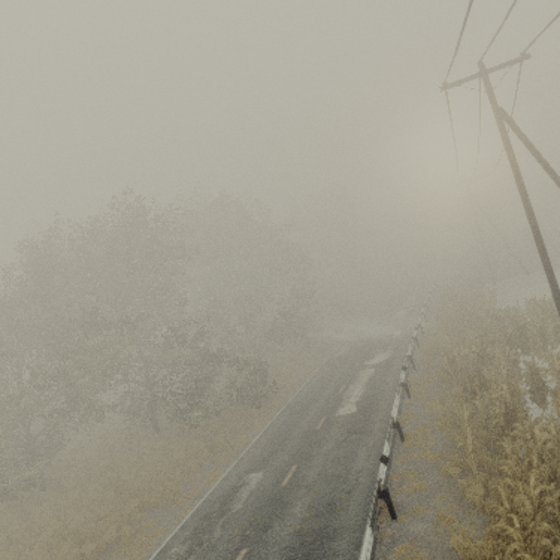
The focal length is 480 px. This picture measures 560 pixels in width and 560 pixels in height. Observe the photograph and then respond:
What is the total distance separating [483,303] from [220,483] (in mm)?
25774

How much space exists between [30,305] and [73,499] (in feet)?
32.7

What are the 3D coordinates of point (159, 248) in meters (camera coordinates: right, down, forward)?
(-7.15, -1.99, 29.16)

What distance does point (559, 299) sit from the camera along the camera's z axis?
1508 centimetres

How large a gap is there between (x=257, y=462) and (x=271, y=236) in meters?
25.5

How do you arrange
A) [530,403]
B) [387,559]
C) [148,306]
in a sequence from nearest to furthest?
1. [387,559]
2. [530,403]
3. [148,306]

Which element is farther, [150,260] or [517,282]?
[517,282]

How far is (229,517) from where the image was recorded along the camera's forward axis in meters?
17.0

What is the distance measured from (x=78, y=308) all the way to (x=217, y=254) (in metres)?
14.0

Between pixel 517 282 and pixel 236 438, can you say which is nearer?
pixel 236 438

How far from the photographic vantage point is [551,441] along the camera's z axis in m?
12.5

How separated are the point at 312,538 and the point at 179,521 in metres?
6.72

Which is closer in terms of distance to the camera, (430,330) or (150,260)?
(150,260)

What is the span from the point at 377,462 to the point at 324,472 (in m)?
1.91

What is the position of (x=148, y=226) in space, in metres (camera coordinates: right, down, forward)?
(-7.92, -3.39, 29.58)

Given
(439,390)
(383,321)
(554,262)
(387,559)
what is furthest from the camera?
(554,262)

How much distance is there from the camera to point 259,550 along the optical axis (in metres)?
14.2

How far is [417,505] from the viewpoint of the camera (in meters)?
14.1

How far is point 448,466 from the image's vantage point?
15.1 metres

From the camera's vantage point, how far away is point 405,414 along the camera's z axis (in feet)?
69.9
